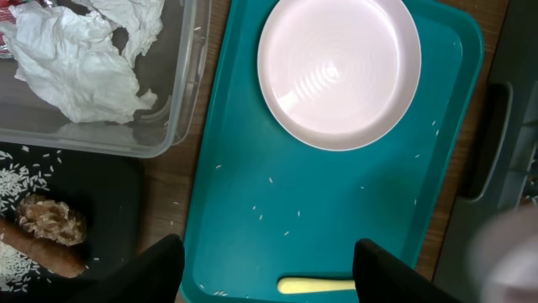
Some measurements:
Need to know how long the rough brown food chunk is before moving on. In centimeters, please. End to end, the rough brown food chunk spans about 6.7 cm.
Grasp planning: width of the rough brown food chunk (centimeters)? The true width of the rough brown food chunk is 3.7 cm.
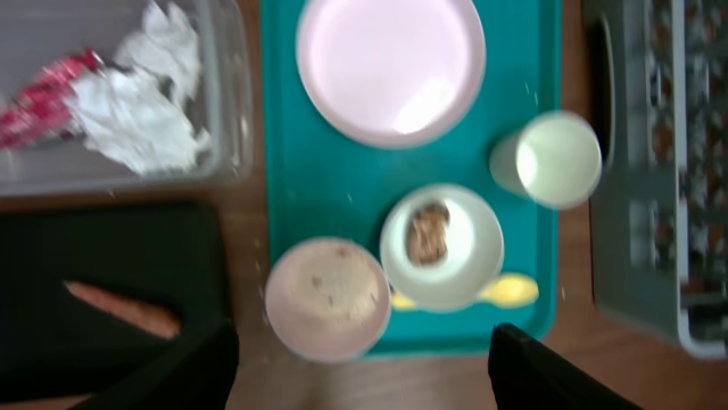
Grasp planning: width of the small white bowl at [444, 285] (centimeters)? The true width of the small white bowl at [444, 285] is 12.0 cm.
